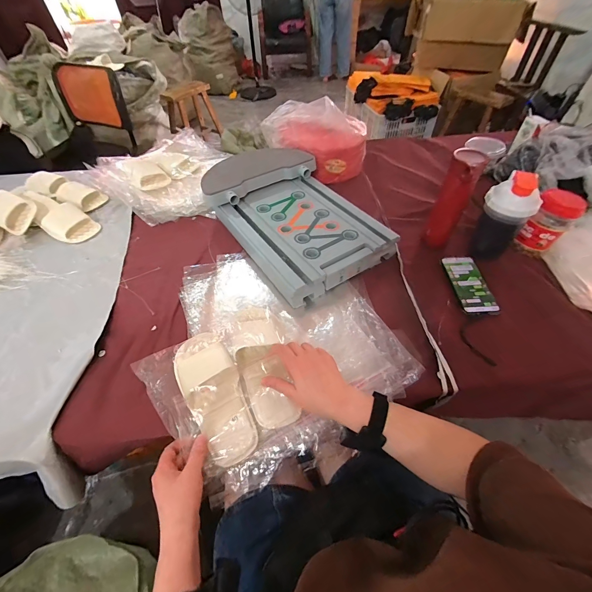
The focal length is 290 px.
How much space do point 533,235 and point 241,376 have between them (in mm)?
737

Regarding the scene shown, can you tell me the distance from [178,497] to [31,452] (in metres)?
0.320

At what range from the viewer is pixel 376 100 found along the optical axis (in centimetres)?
228.3

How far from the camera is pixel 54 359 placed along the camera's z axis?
0.584m

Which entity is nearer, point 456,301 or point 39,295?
point 456,301

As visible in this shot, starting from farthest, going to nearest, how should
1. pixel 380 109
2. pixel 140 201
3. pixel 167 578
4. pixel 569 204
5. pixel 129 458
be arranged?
pixel 380 109 > pixel 129 458 > pixel 140 201 > pixel 569 204 > pixel 167 578

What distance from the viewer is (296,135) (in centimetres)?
88.2

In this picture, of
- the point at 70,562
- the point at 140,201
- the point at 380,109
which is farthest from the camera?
the point at 380,109

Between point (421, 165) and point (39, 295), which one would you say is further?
point (421, 165)

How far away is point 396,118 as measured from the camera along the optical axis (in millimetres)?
2413

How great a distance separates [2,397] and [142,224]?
515mm

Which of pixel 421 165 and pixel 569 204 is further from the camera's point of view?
pixel 421 165

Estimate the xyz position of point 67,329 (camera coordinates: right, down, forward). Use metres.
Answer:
(-0.498, 0.073, 0.631)

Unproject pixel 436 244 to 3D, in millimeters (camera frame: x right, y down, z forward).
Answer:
(366, -136, 756)

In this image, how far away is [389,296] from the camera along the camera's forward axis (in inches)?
24.58

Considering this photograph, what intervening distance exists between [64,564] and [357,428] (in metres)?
0.562

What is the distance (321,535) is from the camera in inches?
15.39

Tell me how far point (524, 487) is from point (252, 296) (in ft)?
1.688

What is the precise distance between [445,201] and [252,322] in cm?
52.5

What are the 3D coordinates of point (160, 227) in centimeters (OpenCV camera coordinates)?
(-39.6, -19.9, 84.4)

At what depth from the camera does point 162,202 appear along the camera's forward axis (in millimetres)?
856

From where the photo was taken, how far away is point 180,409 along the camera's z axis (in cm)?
44.4

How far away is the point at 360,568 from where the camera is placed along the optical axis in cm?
34.1
